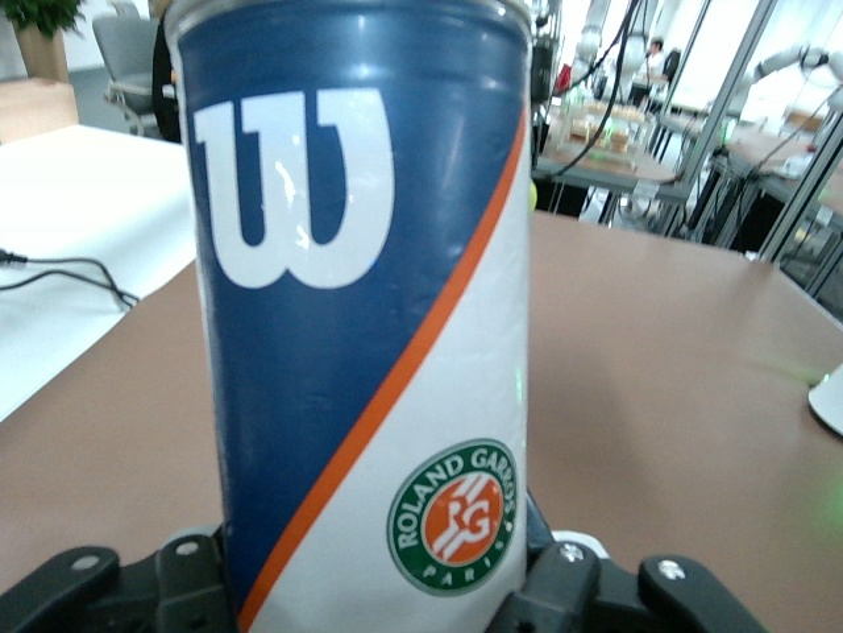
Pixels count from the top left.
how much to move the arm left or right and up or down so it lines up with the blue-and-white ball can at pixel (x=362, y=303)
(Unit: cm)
left: 0.0 / up: 7.2

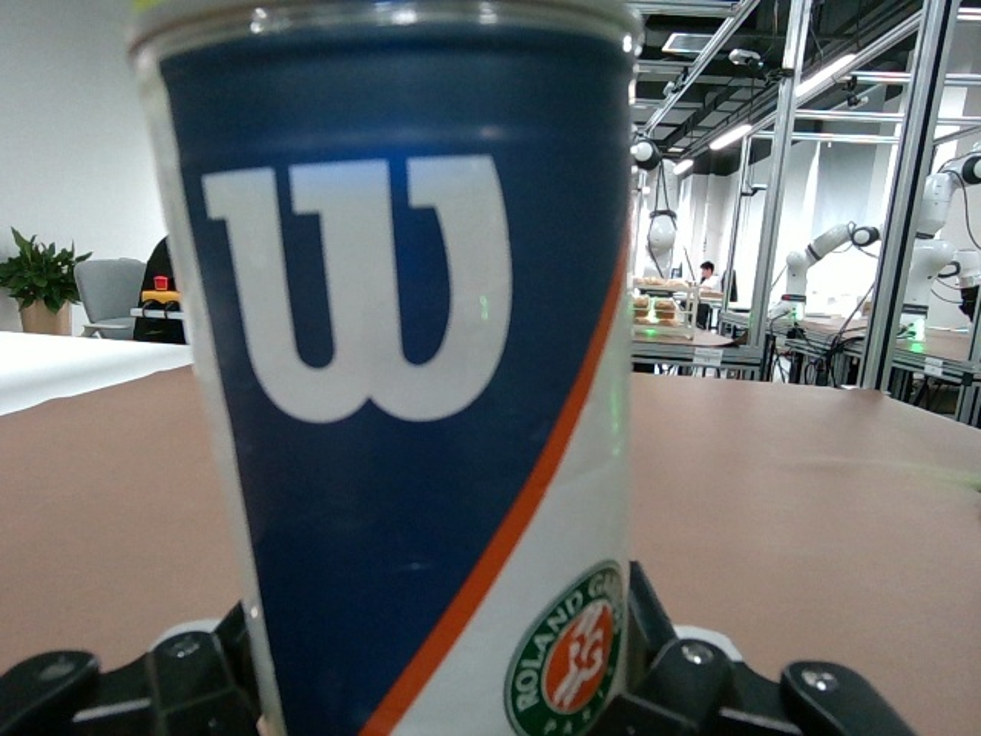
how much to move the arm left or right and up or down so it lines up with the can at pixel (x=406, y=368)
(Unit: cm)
left: 0.0 / up: 7.1

